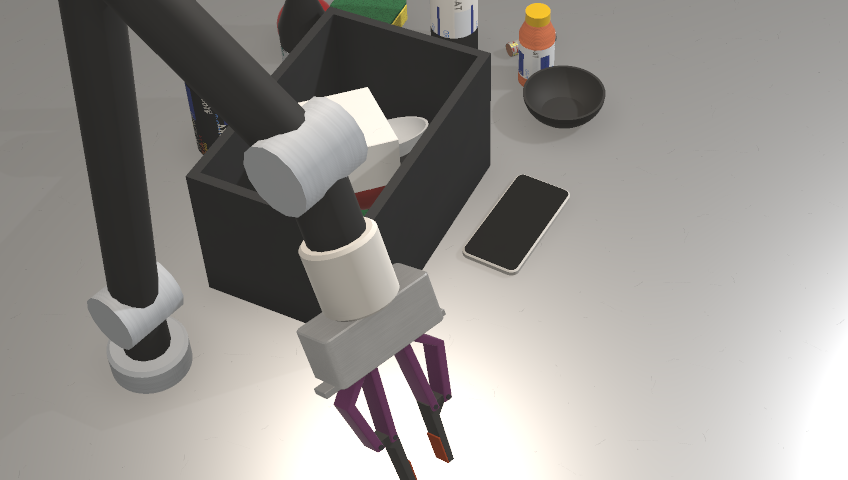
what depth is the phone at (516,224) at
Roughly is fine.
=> Looks like 5 feet.
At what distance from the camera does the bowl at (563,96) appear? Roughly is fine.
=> Somewhere near 6 feet.
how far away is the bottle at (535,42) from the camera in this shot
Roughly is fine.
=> 6 feet from the camera.
